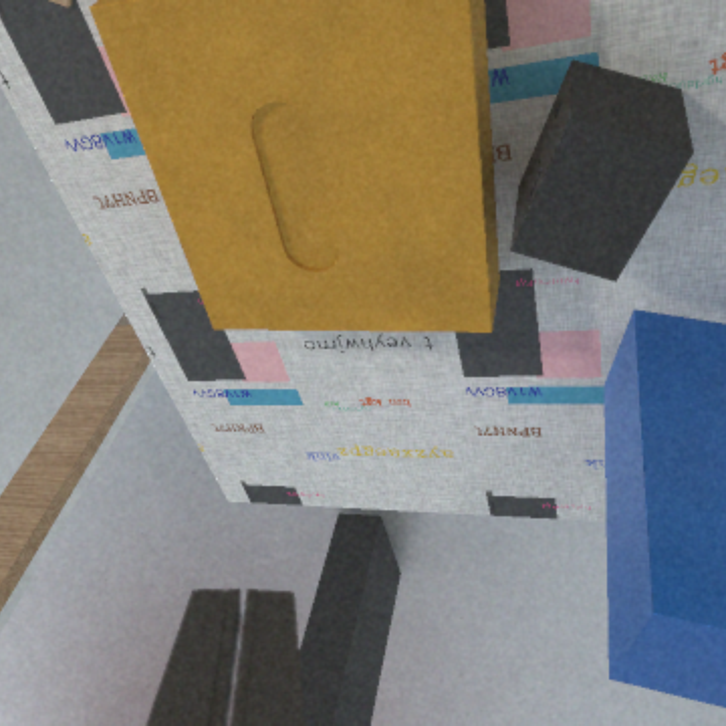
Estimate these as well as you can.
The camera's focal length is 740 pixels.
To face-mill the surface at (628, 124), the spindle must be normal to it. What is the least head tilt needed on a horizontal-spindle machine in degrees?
1

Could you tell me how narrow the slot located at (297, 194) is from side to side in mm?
34

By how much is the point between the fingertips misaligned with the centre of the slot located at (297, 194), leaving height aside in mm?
134

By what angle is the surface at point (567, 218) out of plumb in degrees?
90

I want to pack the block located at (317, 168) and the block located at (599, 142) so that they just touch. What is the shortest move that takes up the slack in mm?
13

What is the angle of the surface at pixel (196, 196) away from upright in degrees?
90

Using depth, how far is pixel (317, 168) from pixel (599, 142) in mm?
141

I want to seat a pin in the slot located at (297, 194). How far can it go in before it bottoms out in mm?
4

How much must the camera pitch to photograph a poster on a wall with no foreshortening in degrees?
45

